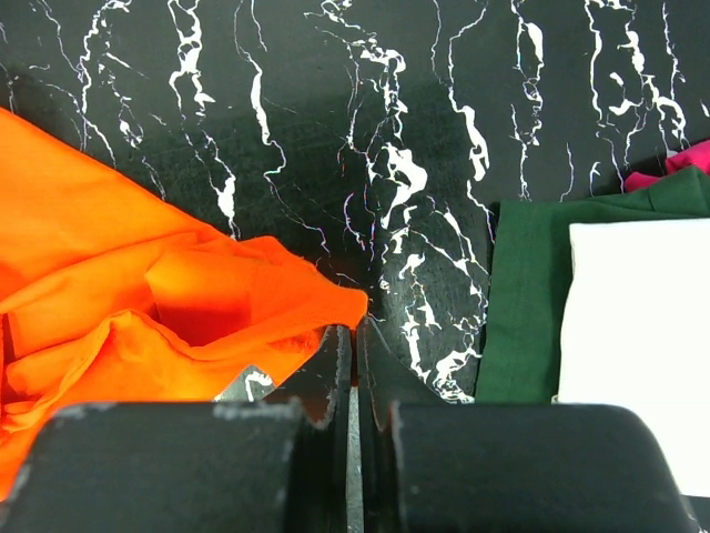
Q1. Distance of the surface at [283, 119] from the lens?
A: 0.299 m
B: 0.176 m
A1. A

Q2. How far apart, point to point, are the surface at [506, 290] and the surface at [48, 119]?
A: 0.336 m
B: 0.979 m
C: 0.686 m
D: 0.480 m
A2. A

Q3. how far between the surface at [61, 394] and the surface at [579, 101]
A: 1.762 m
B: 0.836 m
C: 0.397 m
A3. C

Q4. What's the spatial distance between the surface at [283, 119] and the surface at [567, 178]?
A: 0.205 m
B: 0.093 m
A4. A

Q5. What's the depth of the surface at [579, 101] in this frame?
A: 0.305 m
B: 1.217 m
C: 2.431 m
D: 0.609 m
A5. A

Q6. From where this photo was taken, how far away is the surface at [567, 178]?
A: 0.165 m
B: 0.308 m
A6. B

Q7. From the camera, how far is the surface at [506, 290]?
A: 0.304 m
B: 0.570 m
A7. A

